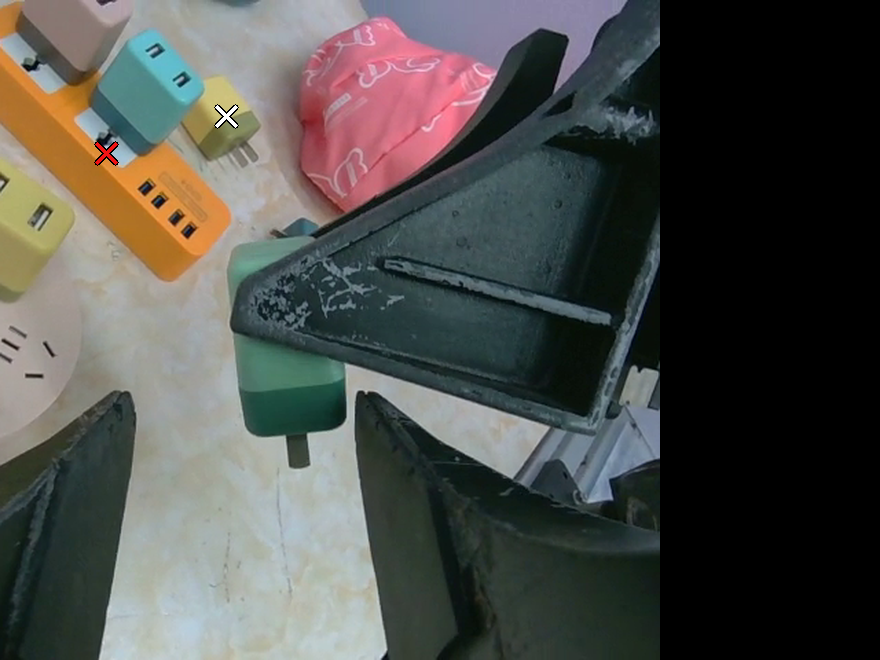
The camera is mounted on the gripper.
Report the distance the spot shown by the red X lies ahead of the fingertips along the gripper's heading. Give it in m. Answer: approx. 0.180 meters
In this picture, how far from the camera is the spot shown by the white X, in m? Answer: approx. 0.379 meters
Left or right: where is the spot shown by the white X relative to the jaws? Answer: left
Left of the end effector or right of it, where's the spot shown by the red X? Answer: left
